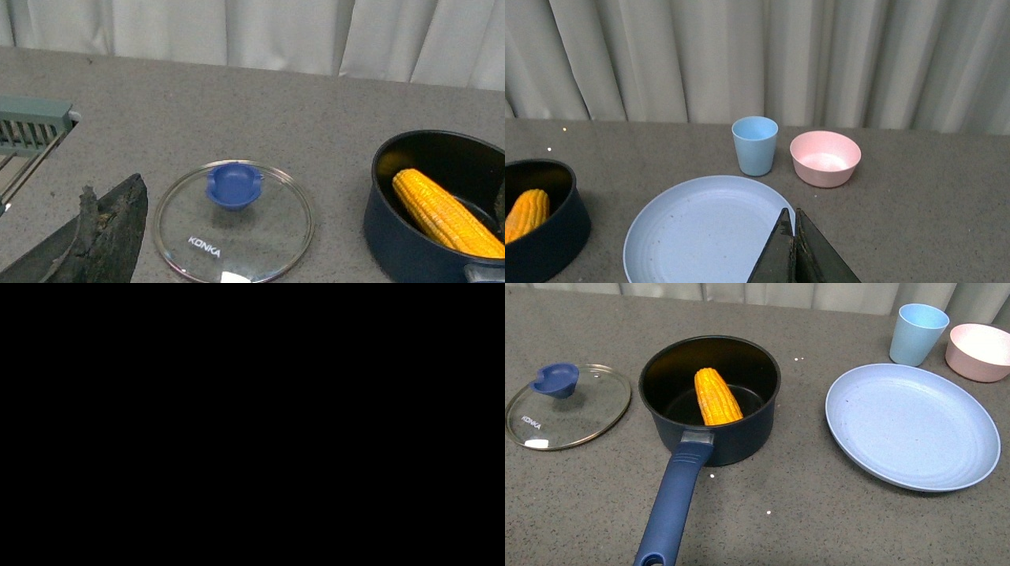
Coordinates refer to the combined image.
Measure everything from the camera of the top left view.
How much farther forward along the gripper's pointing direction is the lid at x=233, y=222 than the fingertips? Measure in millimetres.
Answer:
Around 250 millimetres to go.
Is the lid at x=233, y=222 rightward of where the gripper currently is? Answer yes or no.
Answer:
no
